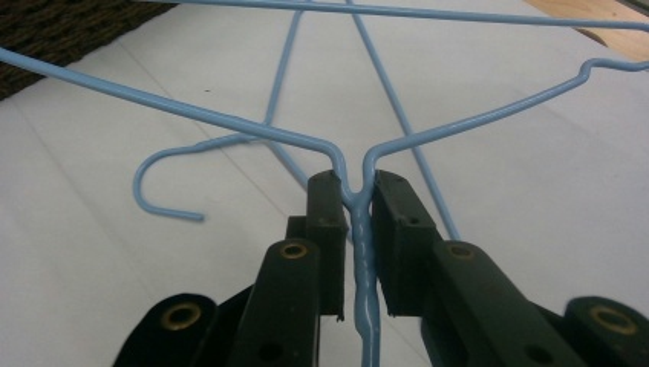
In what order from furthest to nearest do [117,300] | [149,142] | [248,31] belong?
[248,31], [149,142], [117,300]

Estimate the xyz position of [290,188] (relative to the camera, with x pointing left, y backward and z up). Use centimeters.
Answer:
(2.3, -22.9, -0.4)

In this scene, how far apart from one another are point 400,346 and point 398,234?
14.2cm

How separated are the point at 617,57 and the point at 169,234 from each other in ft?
1.257

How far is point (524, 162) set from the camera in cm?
23.8

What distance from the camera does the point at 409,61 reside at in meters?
0.278

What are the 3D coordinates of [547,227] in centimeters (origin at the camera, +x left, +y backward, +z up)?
(-14.7, -21.8, -2.9)

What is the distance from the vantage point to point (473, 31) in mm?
293

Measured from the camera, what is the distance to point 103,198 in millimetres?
226

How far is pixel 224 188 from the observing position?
0.751 feet

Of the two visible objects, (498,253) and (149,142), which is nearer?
(498,253)

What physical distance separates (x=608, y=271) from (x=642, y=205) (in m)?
0.058

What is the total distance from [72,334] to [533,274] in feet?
0.908

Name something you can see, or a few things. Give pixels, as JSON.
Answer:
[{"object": "held hanger", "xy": [360, 222]}]

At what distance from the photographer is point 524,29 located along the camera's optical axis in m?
0.294

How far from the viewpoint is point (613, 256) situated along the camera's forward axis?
20.9cm

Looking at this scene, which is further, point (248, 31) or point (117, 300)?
point (248, 31)

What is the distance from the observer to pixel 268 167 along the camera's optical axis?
0.236 m
